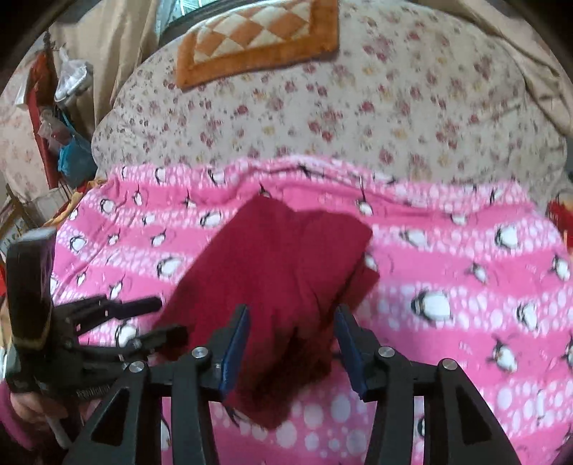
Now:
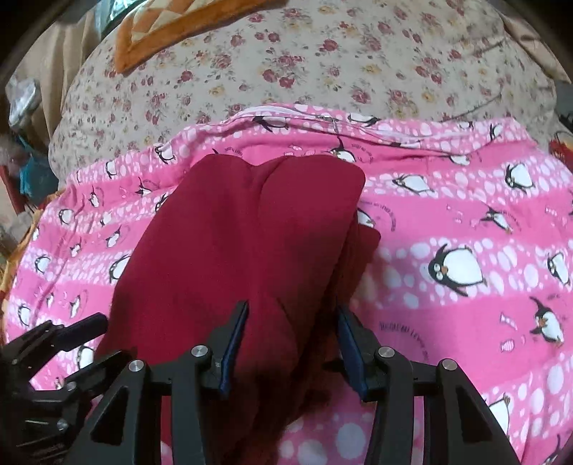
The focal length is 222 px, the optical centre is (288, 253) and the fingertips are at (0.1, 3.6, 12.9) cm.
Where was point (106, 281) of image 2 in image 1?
[154, 275]
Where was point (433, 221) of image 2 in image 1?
[423, 270]
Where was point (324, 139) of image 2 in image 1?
[351, 191]
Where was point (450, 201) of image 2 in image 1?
[441, 256]
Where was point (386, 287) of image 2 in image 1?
[377, 312]
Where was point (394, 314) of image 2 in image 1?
[379, 332]
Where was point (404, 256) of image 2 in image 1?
[394, 292]
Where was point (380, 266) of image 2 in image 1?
[376, 297]
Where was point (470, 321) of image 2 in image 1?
[435, 344]
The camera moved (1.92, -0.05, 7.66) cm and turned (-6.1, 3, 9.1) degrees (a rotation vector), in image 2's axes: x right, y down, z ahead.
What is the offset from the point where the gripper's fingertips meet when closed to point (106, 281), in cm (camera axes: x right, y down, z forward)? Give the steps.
In image 1: (154, 275)
Lens distortion: too large to triangulate
Depth by eye ≈ 21.9 cm
Right of the camera ≈ -24.1 cm
Down from the camera ≈ 3.7 cm
Offset = (right, down, depth) − fingertips = (-24.1, 3.7, 21.9) − (0.1, 3.6, 12.9) = (-24.2, 0.1, 9.0) cm
Between the fingers? no
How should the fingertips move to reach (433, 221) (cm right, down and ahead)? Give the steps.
In image 1: (423, 270)
Lens distortion: significant, but it mostly cancels in the depth
With the camera's turn undone = (423, 270) rotated by (6.1, -3, -9.1) degrees = (407, 226)
Disparity in x = 407 − 433 = -26 px
Pixels from centre = 407 − 288 = 119 px
Depth = (focal length × move right − pixels from centre × move ahead) ÷ disparity = (222 × 1.92 − 119 × 7.66) ÷ (-26) = (426.24 − 911.54) ÷ (-26) = -485.3 ÷ (-26) = 18.7 cm
Right of the camera ≈ 14.7 cm
Down from the camera ≈ -3.2 cm
Offset = (right, down, depth) − fingertips = (14.7, -3.2, 18.7) − (0.1, 3.6, 12.9) = (14.6, -6.8, 5.8) cm
Between the fingers? no
